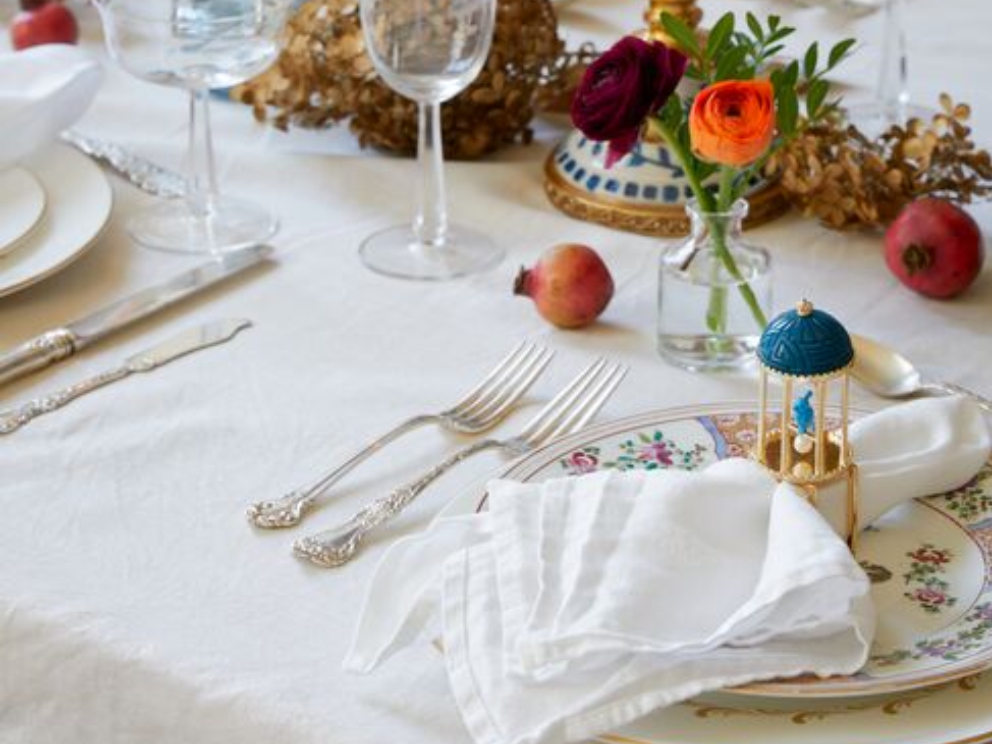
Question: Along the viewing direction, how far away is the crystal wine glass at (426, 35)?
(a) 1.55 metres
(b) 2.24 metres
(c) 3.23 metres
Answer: a

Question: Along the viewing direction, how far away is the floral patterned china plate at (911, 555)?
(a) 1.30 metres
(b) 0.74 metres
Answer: a

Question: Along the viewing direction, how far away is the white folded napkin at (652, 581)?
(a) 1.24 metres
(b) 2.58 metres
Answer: a

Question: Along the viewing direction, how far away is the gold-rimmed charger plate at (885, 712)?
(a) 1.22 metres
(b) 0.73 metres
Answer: a

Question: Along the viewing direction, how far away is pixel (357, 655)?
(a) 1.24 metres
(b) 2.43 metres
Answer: a

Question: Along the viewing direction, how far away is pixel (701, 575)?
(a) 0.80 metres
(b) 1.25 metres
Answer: b

